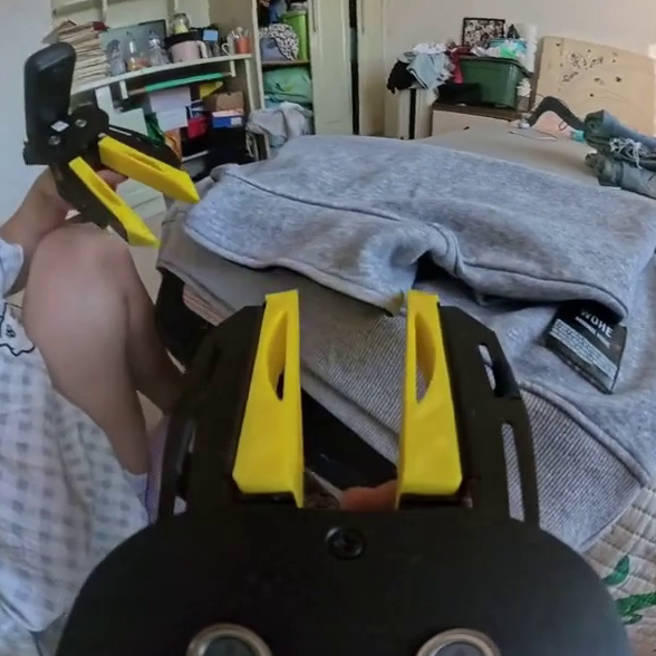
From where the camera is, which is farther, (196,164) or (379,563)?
(196,164)

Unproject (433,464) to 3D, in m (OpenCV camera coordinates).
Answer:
(0.022, 0.030, 0.063)

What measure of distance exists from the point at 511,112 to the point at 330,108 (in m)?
1.44

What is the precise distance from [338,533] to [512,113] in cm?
226.1

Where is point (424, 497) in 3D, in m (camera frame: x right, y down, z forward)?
(0.020, 0.036, 0.060)

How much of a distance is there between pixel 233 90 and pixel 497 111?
1.85 m

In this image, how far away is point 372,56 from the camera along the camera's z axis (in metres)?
2.06

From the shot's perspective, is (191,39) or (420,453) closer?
(420,453)

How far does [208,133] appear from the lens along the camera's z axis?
1983mm

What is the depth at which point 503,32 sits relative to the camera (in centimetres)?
133.1

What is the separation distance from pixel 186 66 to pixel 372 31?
161.7 centimetres

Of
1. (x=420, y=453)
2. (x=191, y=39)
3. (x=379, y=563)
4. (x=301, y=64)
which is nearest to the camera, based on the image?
(x=379, y=563)

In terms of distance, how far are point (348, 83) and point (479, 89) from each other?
114.8cm

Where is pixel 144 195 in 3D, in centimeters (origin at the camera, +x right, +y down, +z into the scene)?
(-119.2, -81.5, 170.7)

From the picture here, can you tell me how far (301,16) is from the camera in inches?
62.76

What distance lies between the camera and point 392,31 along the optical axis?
193.6cm

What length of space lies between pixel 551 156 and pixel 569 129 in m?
0.98

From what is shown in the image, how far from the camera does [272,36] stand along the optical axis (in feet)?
5.29

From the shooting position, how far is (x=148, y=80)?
1.40m

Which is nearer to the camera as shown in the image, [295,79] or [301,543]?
[301,543]

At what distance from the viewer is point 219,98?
174.1cm

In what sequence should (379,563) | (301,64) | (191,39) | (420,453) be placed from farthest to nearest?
(301,64) > (191,39) > (420,453) > (379,563)

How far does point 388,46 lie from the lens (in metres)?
2.05
